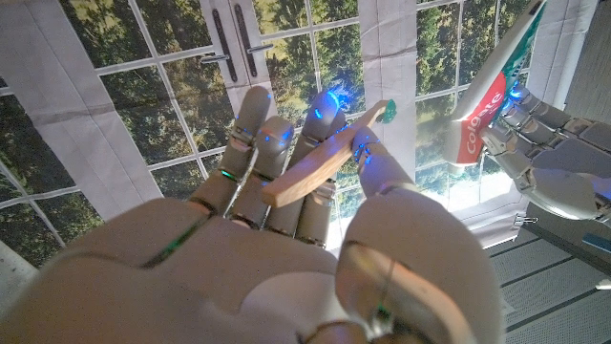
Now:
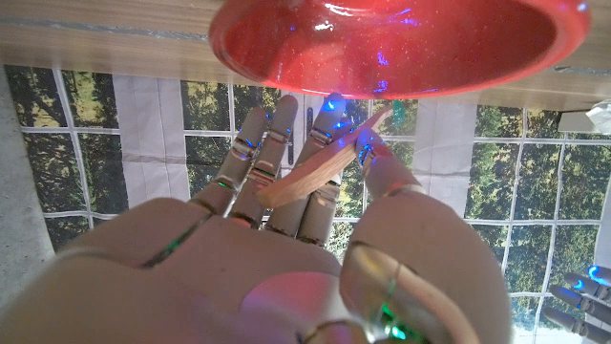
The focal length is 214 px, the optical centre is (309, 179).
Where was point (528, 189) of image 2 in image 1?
[469, 51]
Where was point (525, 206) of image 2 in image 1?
[468, 70]
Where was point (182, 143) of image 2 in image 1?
[101, 87]
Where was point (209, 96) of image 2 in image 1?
[108, 16]
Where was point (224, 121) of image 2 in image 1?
[141, 46]
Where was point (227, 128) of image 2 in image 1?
[148, 54]
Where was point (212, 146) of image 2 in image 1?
[138, 82]
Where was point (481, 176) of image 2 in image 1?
[427, 47]
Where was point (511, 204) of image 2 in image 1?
[455, 70]
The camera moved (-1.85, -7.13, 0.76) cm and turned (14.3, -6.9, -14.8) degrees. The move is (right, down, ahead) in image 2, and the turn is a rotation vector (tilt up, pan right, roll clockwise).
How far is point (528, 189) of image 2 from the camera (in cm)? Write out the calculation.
In image 1: (469, 51)
Lens distortion: small, but non-square pixels can throw off triangulation
Depth by eye ≈ 56.2 cm
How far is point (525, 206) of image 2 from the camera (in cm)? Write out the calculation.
In image 1: (468, 70)
Lens distortion: small, but non-square pixels can throw off triangulation
Depth by eye ≈ 56.8 cm
